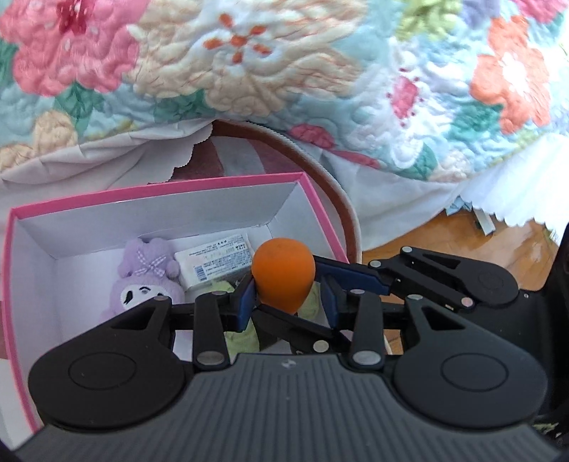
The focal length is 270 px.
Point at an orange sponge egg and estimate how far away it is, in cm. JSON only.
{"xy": [283, 268], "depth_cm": 14.6}
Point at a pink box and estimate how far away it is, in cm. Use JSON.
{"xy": [62, 246], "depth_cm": 19.9}
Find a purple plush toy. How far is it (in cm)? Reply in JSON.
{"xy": [149, 267], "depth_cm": 22.7}
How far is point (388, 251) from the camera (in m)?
0.429
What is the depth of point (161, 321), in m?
0.075
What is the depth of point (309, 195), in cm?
25.6
